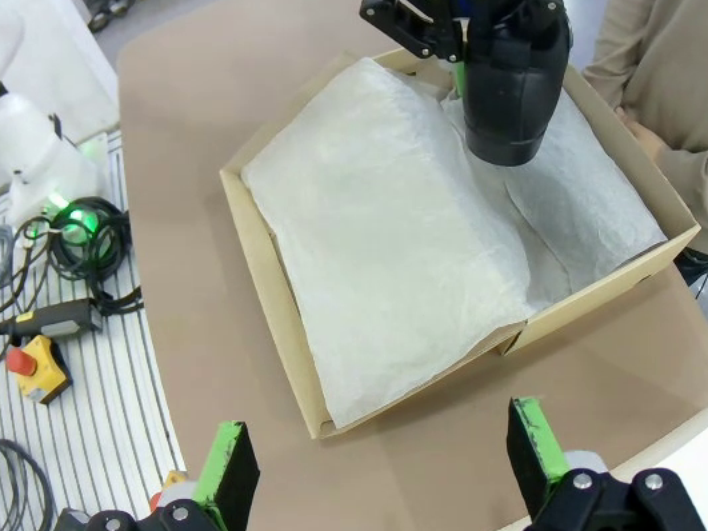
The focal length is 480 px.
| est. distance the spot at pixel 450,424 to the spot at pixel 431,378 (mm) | 90 |
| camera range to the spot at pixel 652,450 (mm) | 361 |
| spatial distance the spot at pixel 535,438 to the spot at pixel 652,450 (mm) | 365 |
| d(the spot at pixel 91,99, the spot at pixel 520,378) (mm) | 2015 |
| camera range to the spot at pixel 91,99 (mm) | 1768 |
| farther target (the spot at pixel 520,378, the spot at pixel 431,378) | spot at pixel 520,378 |
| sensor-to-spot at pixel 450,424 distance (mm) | 448 |
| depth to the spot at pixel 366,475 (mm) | 438 |
